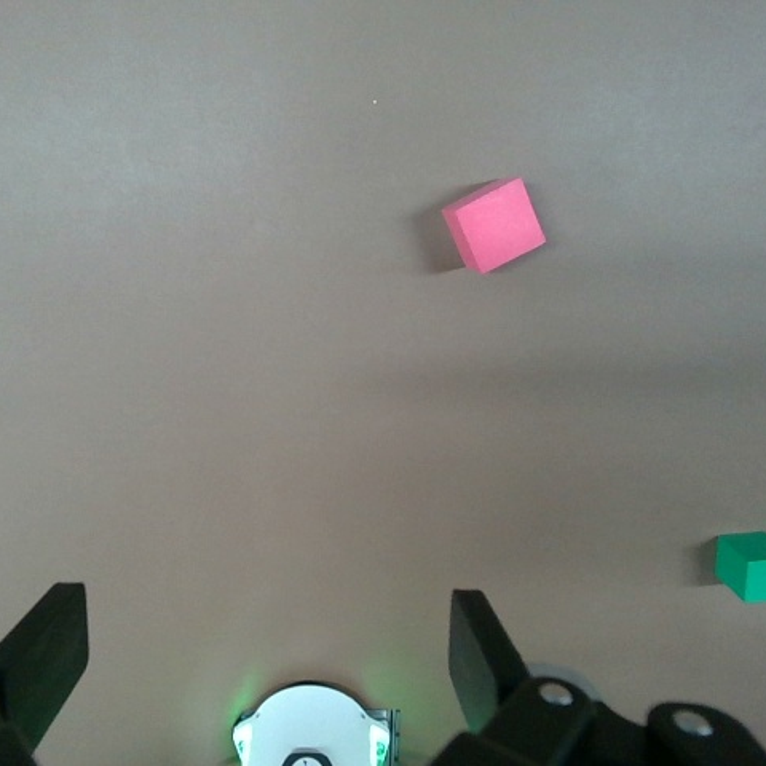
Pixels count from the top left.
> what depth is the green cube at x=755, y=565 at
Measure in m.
0.618
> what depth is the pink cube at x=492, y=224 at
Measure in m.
0.514
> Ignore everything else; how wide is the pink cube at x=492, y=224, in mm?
66
